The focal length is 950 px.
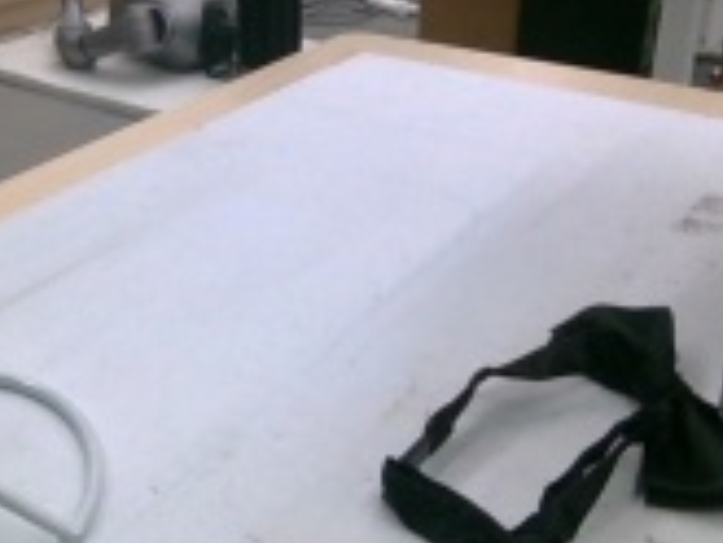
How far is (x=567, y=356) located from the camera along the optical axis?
0.362 meters

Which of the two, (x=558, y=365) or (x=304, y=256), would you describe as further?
(x=304, y=256)

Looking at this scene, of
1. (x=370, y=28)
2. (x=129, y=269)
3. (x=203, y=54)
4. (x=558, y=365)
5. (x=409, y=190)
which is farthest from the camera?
(x=370, y=28)

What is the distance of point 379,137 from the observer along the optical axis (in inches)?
22.70

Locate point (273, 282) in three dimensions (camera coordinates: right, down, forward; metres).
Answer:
(-0.040, 0.005, 0.426)

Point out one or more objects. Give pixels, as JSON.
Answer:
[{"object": "bow tie", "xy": [584, 422]}]

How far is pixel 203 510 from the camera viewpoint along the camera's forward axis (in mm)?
303

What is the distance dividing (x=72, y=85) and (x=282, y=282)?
2.170 meters

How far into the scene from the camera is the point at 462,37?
2.388 meters

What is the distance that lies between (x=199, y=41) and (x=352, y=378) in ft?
7.187

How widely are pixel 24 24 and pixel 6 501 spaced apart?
2.953 metres

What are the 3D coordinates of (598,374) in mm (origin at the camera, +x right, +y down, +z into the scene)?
(86, 37, 368)

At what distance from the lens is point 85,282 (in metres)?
0.420

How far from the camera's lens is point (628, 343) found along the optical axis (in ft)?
1.199

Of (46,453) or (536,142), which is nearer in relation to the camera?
(46,453)

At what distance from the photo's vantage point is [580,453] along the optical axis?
335mm

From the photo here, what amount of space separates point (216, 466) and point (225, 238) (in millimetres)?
162

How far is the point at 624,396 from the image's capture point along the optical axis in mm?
363
